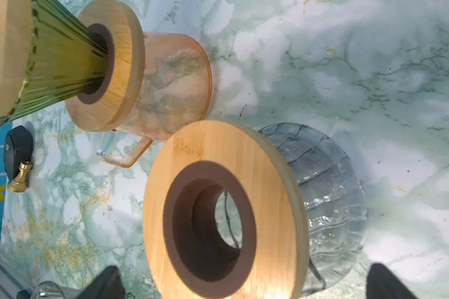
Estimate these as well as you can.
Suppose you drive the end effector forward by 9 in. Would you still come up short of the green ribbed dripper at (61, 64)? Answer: no
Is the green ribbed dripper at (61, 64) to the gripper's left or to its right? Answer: Looks like left.
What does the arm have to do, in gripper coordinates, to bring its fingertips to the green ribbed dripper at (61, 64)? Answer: Move 4.4 in left, 1.0 in up and 4.7 in forward.
